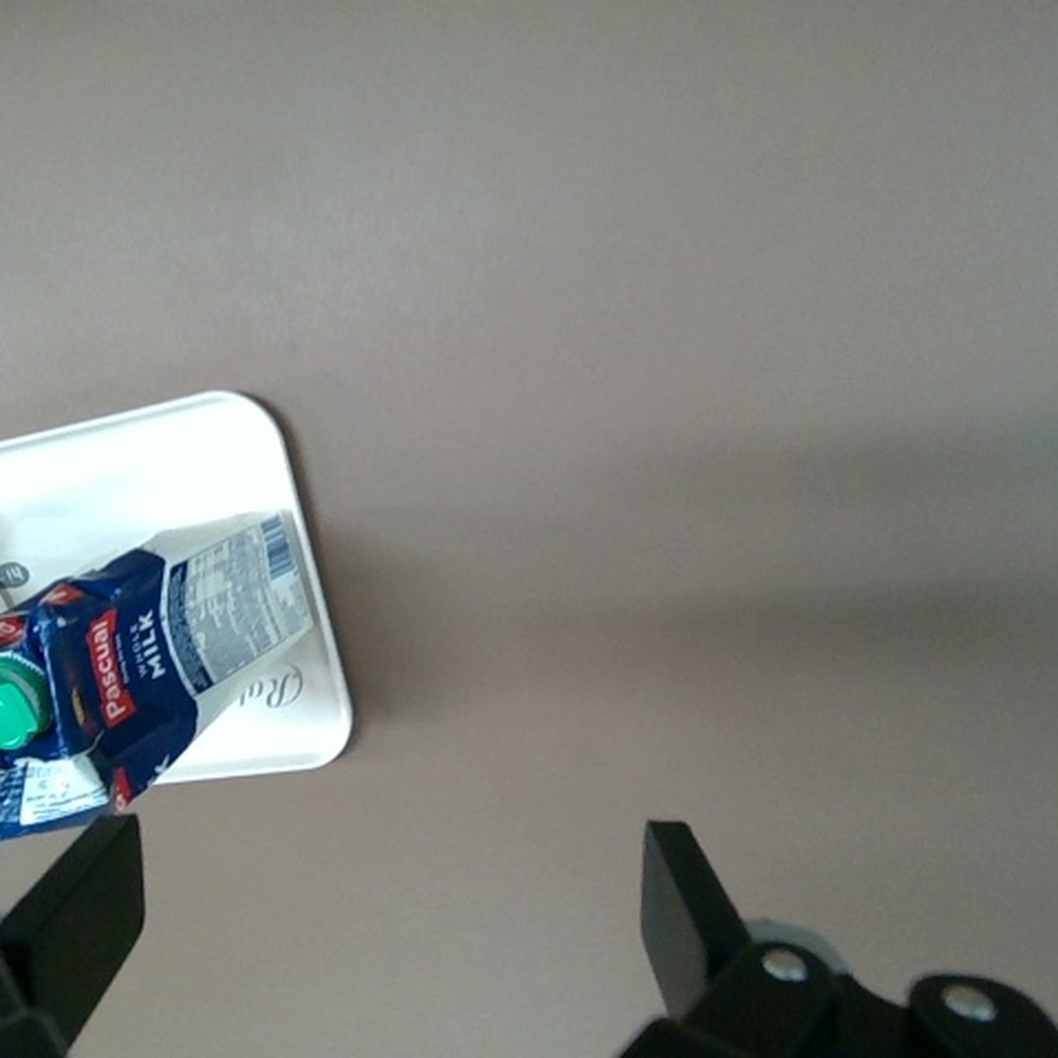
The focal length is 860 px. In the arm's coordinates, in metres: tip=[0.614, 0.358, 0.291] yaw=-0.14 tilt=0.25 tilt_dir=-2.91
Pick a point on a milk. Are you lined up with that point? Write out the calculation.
Milk: at (111, 662)
Spot straight below the gripper: (558, 534)
Error right in the image: about -0.159 m
Error up in the image: about -0.024 m
Image right, in the arm's axes = (cos(yaw), sin(yaw)) = (cos(-0.14), sin(-0.14)) = (0.990, -0.140)
Image up, in the arm's axes = (-sin(yaw), cos(yaw)) = (0.140, 0.990)
Move = error right * image right + error up * image up = -0.159 * (0.990, -0.140) + (-0.024) * (0.140, 0.990) = (-0.161, -0.001) m
Goal = tip + move = (0.614, 0.358) + (-0.161, -0.001) = (0.453, 0.357) m
Length of the move = sqrt((-0.161)^2 + (-0.001)^2) = 0.161 m
Lined up (within 0.02 m)? 0.161 >= 0.02, so no
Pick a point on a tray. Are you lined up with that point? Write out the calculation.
Tray: at (168, 474)
Spot straight below the gripper: (558, 534)
Error right in the image: about -0.218 m
Error up in the image: about 0.028 m
Image right, in the arm's axes = (cos(yaw), sin(yaw)) = (cos(-0.14), sin(-0.14)) = (0.990, -0.140)
Image up, in the arm's axes = (-sin(yaw), cos(yaw)) = (0.140, 0.990)
Move = error right * image right + error up * image up = -0.218 * (0.990, -0.140) + 0.028 * (0.140, 0.990) = (-0.212, 0.058) m
Goal = tip + move = (0.614, 0.358) + (-0.212, 0.058) = (0.402, 0.416) m
Length of the move = sqrt((-0.212)^2 + 0.058^2) = 0.220 m
Lined up (within 0.02 m)? 0.220 >= 0.02, so no
